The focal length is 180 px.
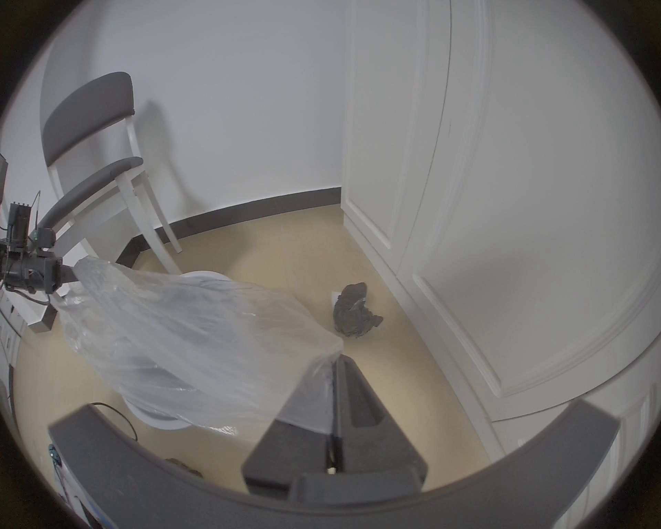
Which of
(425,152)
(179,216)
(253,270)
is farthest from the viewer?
(179,216)

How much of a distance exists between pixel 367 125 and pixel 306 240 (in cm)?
45.7

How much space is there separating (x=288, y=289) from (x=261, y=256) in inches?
7.81

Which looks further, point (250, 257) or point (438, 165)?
point (250, 257)

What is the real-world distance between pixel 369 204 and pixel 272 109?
0.546 meters

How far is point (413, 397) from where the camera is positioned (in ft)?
1.028

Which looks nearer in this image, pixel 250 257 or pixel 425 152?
pixel 425 152

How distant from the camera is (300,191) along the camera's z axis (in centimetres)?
81.6

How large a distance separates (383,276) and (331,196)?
1.782ft

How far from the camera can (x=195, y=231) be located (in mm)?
738

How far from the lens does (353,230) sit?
2.259ft

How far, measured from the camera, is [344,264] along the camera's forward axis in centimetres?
61.0

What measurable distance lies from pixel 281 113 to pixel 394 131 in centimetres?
51.7

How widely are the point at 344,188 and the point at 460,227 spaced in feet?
1.573

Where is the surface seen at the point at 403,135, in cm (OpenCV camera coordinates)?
(14.3, -25.6, 28.7)

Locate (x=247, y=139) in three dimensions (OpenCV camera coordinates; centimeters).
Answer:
(-33.3, -50.1, 57.9)

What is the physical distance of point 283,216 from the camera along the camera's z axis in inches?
33.30

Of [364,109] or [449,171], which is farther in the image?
[364,109]

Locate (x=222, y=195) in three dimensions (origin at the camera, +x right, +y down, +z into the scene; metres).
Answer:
(-0.489, -0.315, 0.692)

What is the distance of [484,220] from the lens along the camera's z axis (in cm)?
19.4

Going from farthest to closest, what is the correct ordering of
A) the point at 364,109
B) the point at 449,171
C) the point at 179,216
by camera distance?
the point at 179,216
the point at 364,109
the point at 449,171

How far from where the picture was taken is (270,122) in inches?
22.09

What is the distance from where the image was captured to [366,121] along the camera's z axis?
0.378 meters
